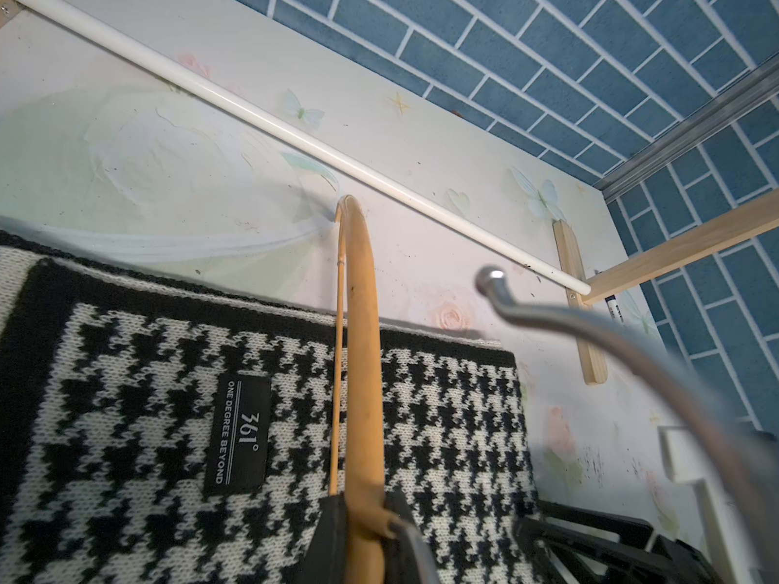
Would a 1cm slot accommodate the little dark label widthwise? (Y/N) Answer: N
